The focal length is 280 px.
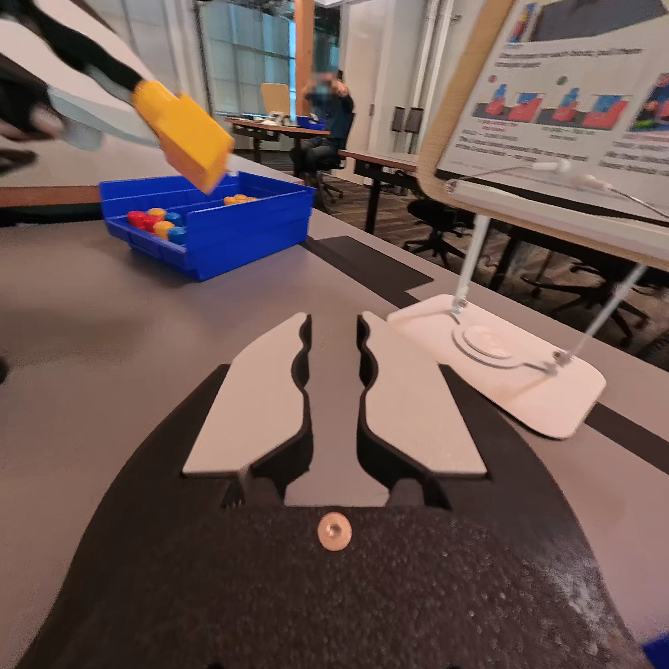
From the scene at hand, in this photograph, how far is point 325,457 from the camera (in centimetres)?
22.1

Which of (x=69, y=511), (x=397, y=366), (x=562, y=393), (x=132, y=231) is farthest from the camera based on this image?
(x=132, y=231)

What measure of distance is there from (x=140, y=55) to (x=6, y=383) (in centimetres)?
742.3

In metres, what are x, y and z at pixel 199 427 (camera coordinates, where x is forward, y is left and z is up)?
(0.073, 0.035, -0.024)

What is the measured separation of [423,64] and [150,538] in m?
5.90

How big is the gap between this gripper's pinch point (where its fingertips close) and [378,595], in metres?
0.11

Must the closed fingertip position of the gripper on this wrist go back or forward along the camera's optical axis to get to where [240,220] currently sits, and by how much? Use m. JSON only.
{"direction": "forward", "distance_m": 0.277}

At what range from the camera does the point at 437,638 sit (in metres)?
0.04

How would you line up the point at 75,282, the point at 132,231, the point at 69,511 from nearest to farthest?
the point at 69,511 → the point at 75,282 → the point at 132,231

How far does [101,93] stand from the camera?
180mm

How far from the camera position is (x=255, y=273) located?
0.46m

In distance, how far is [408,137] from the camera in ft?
15.41

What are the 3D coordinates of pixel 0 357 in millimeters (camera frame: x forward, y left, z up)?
(257, 306, -21)

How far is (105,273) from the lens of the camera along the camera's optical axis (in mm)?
412

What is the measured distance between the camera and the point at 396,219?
3.63m

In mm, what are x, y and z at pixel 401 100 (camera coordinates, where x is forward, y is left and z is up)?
(4571, -1092, 3805)

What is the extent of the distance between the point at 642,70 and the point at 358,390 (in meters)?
0.33

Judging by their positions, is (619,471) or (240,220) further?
(240,220)

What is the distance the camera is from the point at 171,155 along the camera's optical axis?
21.8 cm

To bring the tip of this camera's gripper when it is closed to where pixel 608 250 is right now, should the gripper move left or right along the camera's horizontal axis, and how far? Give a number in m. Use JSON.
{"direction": "right", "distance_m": 0.216}

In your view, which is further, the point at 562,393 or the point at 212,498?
the point at 562,393

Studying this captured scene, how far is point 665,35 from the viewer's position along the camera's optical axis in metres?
0.20

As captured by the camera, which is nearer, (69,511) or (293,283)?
(69,511)

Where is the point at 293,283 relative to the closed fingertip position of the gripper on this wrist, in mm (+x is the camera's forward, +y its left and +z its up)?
(300, 65, 72)

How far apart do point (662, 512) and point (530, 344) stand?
0.19m

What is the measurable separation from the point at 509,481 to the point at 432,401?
0.03m

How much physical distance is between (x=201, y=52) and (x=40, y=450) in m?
5.05
